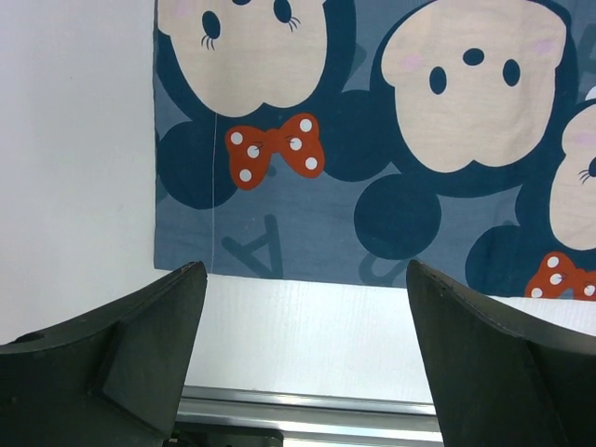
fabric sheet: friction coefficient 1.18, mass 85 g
**Question:** how far away is the placemat at (307, 233) from the camera in this shot
Give it in meters. Digits only.
**Answer:** 0.30

**Question:** Give me the range from the camera to the surface at (288, 319). Give it in meters. Digits only.
**Answer:** 0.32

**Question:** I'd like the distance from the camera to the surface at (261, 99). Give it in meters. Digits only.
**Answer:** 0.28

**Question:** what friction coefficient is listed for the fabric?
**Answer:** 1.18

**Question:** From the camera, how far is the surface at (278, 363) (meters)? Digits only.
**Answer:** 0.33

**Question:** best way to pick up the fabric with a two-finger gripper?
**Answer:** Pinch it at an edge or corner.

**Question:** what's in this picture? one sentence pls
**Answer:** A blue cloth with a cartoon mouse print lies flat on a white surface, with two dark gripper fingers in the foreground.

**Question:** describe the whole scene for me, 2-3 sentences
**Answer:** The wrist camera looks down at a white surface with a blue printed cloth spread over the upper part of the view. The print shows cream cartoon faces with dark round ears and red polka-dot bows. Two dark gripper fingers come in from the bottom corners, and a metallic strip runs along the bottom of the view.

